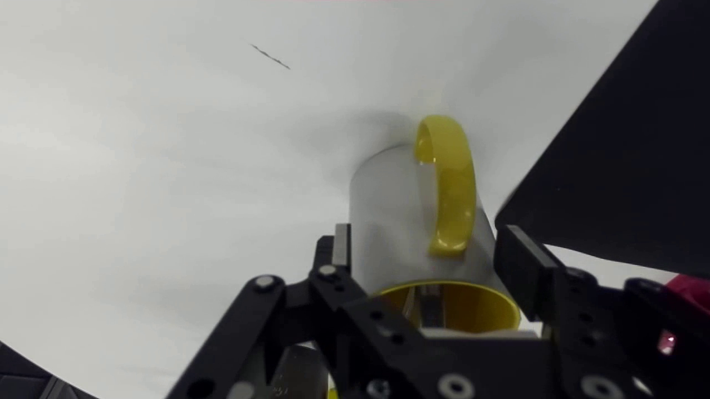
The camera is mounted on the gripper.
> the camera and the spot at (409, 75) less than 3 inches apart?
no
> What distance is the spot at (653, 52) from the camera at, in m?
0.184 metres
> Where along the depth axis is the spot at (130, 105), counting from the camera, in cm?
20.8 centimetres
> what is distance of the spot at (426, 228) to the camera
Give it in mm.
170 millimetres
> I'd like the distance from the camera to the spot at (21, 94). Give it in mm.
204 millimetres
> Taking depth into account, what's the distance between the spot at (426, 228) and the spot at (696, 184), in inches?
7.6 inches
